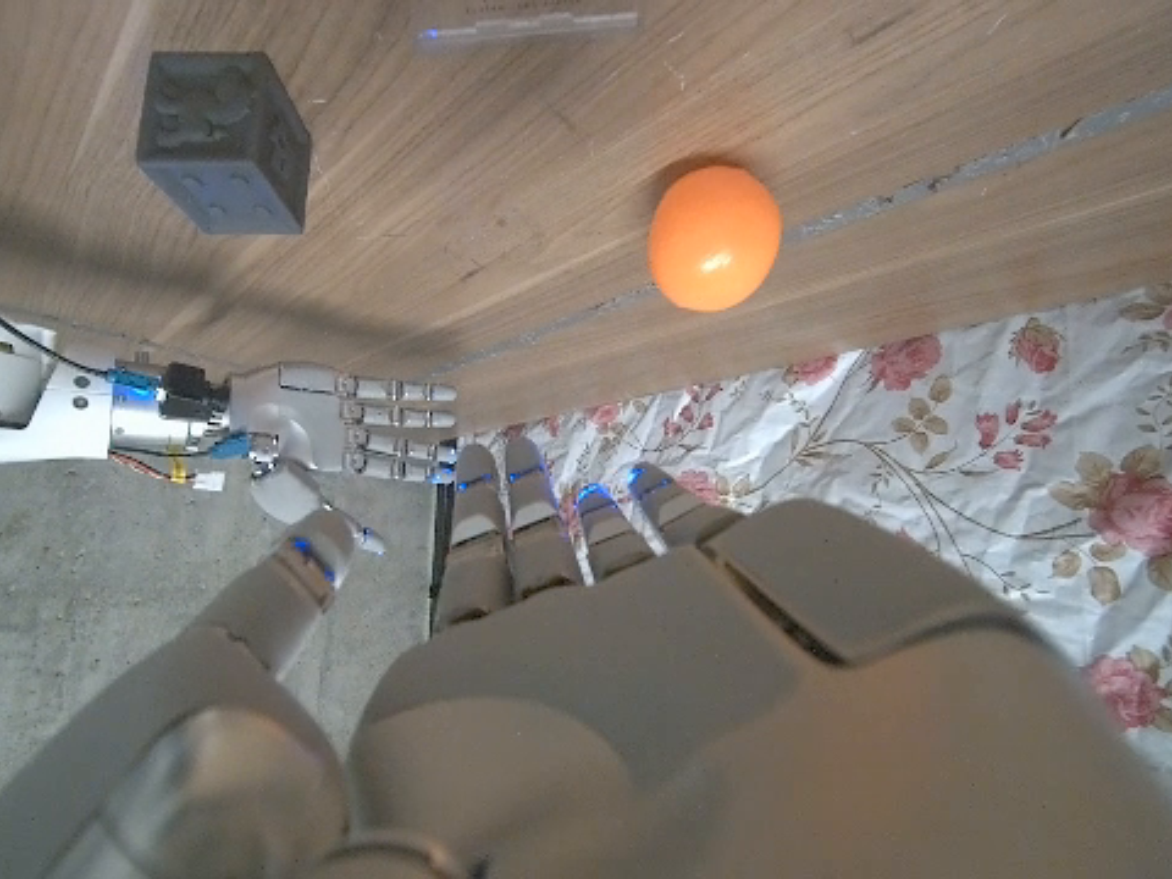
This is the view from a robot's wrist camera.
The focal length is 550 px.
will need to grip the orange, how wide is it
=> 7.2 centimeters
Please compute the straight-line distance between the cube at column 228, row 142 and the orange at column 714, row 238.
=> 24.3 centimeters
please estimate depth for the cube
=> 24.7 centimeters
